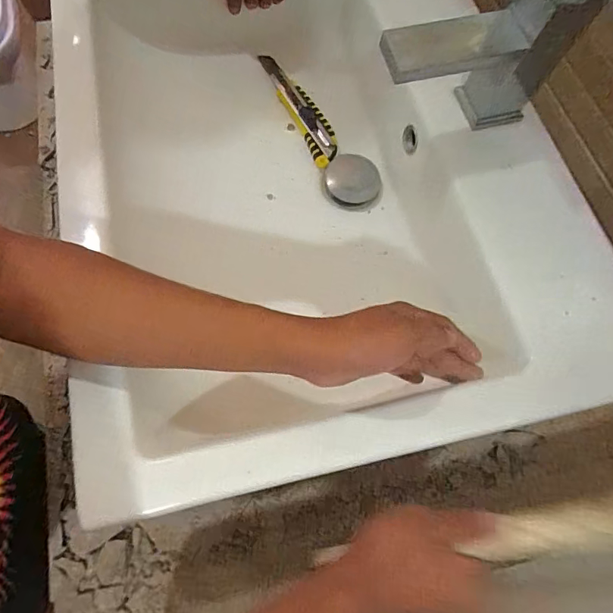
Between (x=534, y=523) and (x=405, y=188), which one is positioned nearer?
(x=534, y=523)

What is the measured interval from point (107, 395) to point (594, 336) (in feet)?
1.26

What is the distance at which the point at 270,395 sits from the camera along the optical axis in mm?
419

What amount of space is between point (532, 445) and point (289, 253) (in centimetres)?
32.9

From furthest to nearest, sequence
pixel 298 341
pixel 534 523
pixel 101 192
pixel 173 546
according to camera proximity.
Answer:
1. pixel 173 546
2. pixel 101 192
3. pixel 534 523
4. pixel 298 341

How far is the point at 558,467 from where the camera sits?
518 mm

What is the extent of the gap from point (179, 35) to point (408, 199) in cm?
35.1

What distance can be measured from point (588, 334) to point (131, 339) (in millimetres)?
354

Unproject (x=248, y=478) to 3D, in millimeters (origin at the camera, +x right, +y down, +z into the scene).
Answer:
(-43, 117, 319)

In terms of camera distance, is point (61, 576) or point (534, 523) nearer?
point (534, 523)

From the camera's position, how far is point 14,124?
1435mm

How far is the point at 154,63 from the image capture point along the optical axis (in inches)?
20.07

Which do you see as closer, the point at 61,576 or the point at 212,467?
the point at 212,467

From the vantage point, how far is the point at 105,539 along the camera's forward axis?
1.414 feet

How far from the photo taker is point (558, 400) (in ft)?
1.18

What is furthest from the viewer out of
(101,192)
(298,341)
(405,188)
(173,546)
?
(405,188)

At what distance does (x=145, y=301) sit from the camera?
287mm

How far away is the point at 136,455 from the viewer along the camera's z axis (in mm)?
317

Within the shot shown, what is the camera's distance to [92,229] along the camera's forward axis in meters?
0.39

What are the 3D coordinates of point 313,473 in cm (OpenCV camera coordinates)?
(0.2, 11.4, 32.6)

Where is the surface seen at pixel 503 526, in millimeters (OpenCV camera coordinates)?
(132, 148, 339)

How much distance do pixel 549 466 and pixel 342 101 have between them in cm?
48.0

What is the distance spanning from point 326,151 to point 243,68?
6.66 inches
